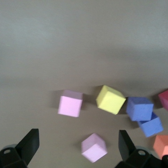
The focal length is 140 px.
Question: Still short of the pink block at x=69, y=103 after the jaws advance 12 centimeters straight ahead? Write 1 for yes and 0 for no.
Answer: 1

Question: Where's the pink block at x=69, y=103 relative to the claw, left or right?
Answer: left

